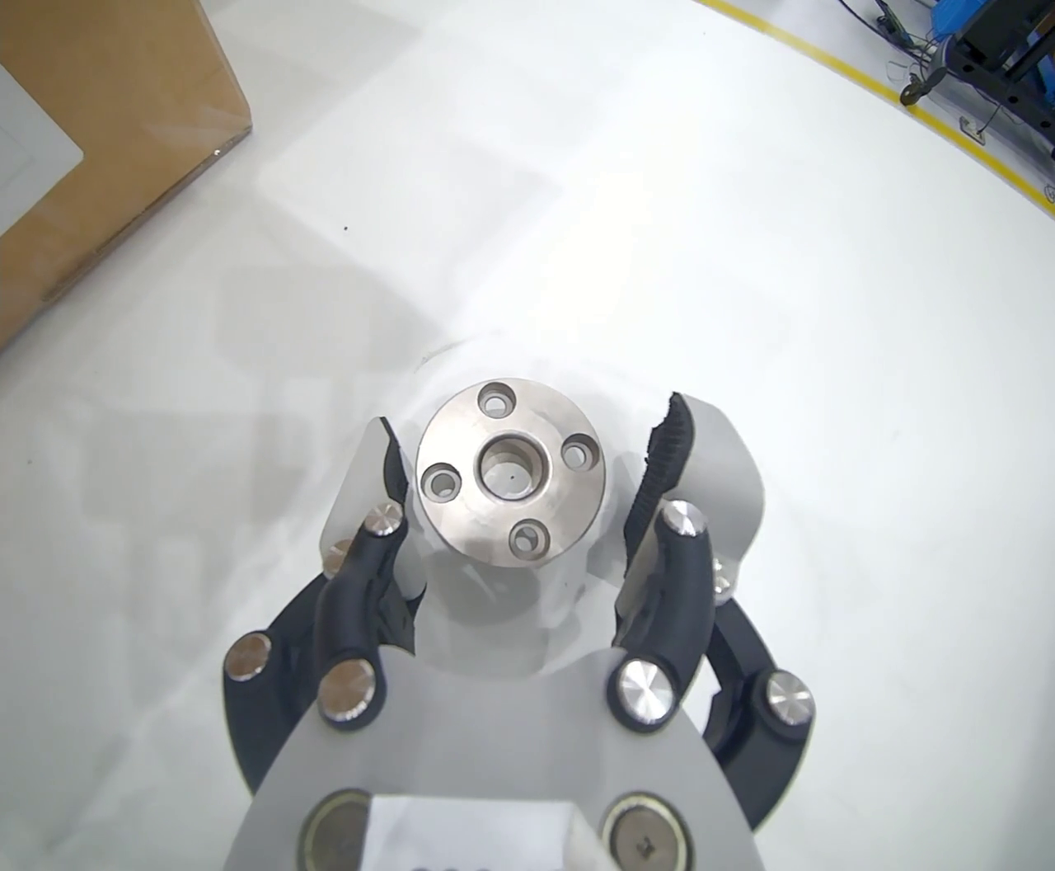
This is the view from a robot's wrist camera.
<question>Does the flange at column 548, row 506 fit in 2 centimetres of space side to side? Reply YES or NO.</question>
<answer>NO</answer>
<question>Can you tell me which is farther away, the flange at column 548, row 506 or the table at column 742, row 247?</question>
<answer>Of the two, the flange at column 548, row 506 and the table at column 742, row 247, the farther is the table.</answer>
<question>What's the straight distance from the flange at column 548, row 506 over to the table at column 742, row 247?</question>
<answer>Going straight from the flange at column 548, row 506 to the table at column 742, row 247 covers 16.4 centimetres.</answer>
